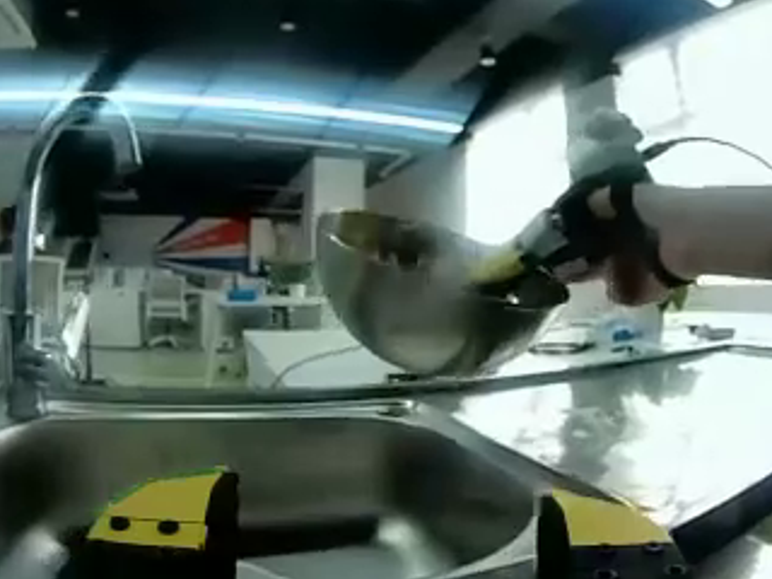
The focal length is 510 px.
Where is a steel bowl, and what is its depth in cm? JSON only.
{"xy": [396, 285], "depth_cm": 36.2}
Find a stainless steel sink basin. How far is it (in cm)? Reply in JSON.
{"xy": [360, 500], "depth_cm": 50.8}
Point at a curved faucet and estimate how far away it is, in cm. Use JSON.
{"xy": [37, 367], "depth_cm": 40.7}
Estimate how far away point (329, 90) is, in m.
3.810
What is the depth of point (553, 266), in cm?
41.9
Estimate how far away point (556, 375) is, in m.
0.671
